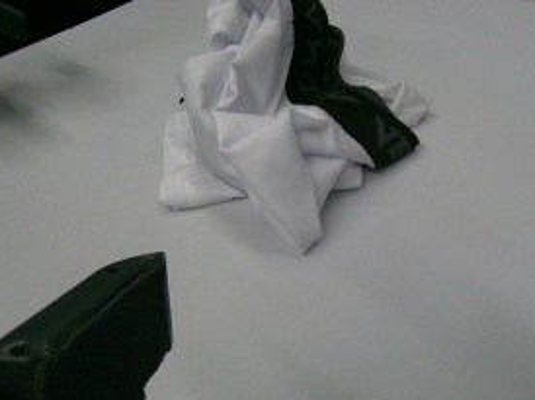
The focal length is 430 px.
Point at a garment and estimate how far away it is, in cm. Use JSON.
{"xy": [260, 149], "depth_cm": 20.7}
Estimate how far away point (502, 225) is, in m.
0.213
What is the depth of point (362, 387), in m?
0.169
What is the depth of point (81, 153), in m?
0.324
